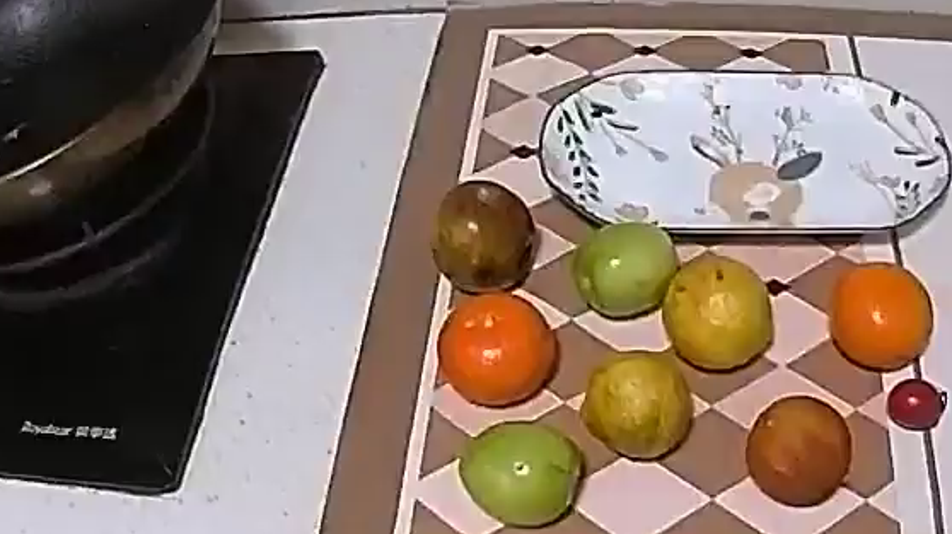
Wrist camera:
1. Ignoring how they appear in the image, which is smaller: the patterned plate located at column 698, row 156 or the green fruit located at column 517, row 471?
green fruit
2. in the frame, does the black stovetop sit left or right of the green fruit located at column 517, row 471?
left
3. The green fruit located at column 517, row 471 stays where it is. Does the patterned plate located at column 698, row 156 need to be moved left or right to reach it?
left
4. relative to the black stovetop, is the patterned plate located at column 698, row 156 down or up in the photo
up
